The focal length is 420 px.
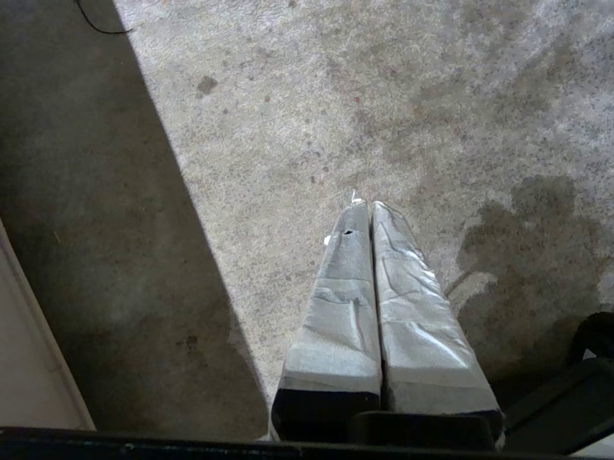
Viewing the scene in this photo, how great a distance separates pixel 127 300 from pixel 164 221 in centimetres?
11.9

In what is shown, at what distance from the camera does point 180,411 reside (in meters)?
0.57

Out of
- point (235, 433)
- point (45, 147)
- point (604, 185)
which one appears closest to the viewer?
point (604, 185)

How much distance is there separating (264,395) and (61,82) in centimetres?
47.2

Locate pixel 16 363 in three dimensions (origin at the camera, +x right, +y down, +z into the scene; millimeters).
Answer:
(-249, 115, 363)

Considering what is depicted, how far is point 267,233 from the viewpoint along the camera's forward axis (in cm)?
52.2

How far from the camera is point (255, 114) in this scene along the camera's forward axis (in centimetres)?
50.2

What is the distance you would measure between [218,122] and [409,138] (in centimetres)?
23.2

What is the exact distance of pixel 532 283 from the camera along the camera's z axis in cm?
50.1

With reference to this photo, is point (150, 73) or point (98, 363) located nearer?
point (150, 73)

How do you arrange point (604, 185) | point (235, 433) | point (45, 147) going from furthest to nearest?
point (235, 433)
point (45, 147)
point (604, 185)

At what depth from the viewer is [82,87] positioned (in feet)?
1.70

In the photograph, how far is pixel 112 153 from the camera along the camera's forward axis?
525 mm

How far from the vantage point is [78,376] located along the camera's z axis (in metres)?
0.58

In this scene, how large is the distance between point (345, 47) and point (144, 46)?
0.24 meters

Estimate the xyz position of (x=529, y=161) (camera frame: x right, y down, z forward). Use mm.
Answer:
(268, -82, 480)

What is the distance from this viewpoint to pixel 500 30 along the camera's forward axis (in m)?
0.46

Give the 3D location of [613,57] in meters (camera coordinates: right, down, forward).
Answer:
(0.354, -0.200, 0.455)

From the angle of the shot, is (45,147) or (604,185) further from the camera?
(45,147)

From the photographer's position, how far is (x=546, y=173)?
48.0 cm

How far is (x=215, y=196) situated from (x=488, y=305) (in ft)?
1.22

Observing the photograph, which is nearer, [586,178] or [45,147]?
[586,178]

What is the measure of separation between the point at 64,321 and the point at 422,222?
0.49 metres
